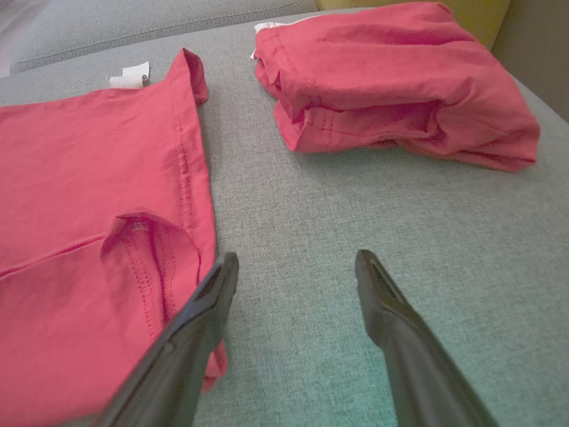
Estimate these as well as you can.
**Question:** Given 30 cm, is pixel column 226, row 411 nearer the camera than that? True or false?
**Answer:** true

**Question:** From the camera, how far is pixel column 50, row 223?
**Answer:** 17.1 cm

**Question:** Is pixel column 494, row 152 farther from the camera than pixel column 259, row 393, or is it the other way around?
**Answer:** pixel column 494, row 152

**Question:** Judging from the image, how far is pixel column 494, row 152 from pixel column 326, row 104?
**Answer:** 10.2 cm

